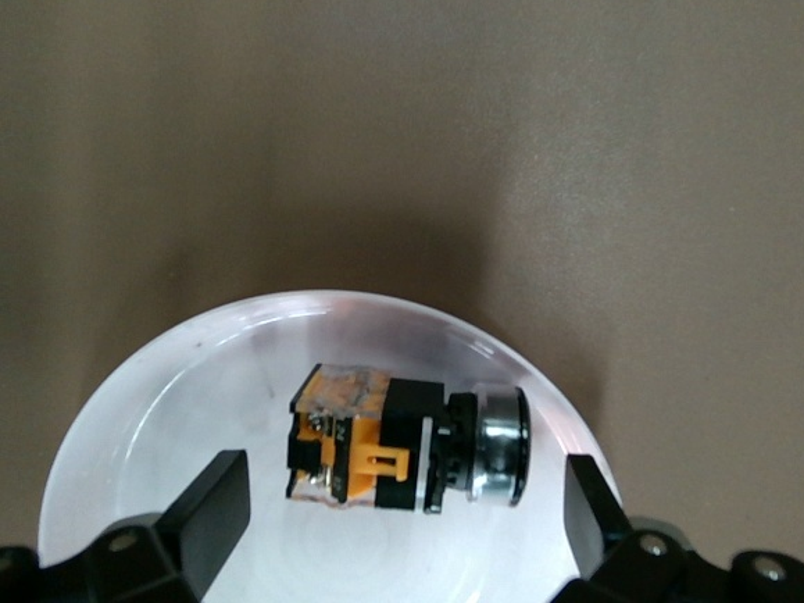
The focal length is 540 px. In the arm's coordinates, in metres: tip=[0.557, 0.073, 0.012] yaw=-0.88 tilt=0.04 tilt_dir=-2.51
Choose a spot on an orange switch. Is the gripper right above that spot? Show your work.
Orange switch: at (403, 443)
Spot straight below the gripper: (412, 467)
Error right in the image ≈ 0.000 m
Error up in the image ≈ 0.019 m
Image right, in the arm's axes = (cos(yaw), sin(yaw)) = (cos(-0.88), sin(-0.88)) = (0.637, -0.771)
Image up, in the arm's axes = (-sin(yaw), cos(yaw)) = (0.771, 0.637)
Move = error right · image right + error up · image up = 0.000 · (0.637, -0.771) + 0.019 · (0.771, 0.637) = (0.015, 0.012) m
Target = tip + move = (0.557, 0.073) + (0.015, 0.012) = (0.572, 0.085) m
Length of the move = √(0.015² + 0.012²) = 0.019 m
Lined up (within 0.02 m)? 0.019 < 0.02, so yes
